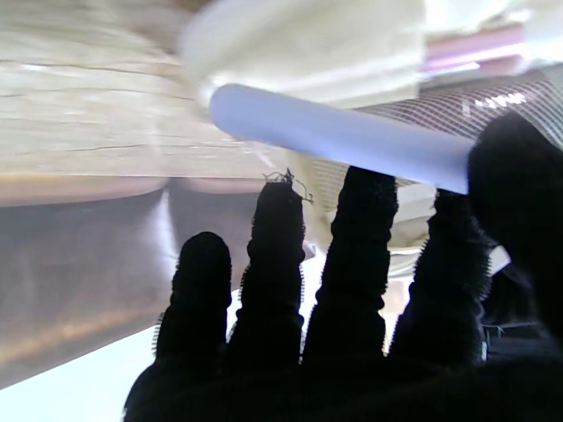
[request] What is the range offset of the spot at pixel <17, 194> behind the spot at pixel <166, 31>? No need to be exact.
[reply] Just about 0.26 meters.
[request] Distance of the spot at pixel <17, 194> relative to the spot at pixel <185, 30>? No need to be exact.
[reply] About 0.37 meters apart.
[request] From where the camera sits, does the spot at pixel <120, 40> lie nearer than the spot at pixel <136, 156>? Reply YES or NO.
[reply] YES
[request] What's the length of the vector from the spot at pixel <73, 256> to the spot at pixel <29, 287>? No need to be exact.
[reply] I get 0.06 meters.
